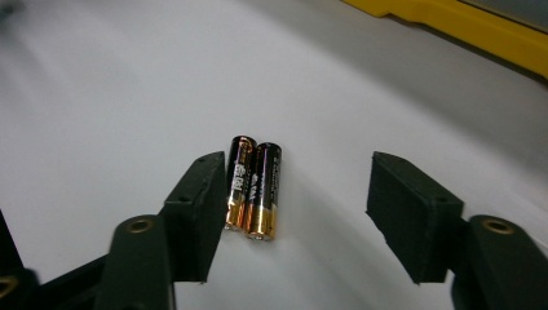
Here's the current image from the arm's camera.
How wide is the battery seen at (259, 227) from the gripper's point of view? That'd be about 1.3 cm.
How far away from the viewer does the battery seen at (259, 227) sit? Roughly 12.7 cm.
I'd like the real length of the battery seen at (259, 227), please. Approximately 4.8 cm.
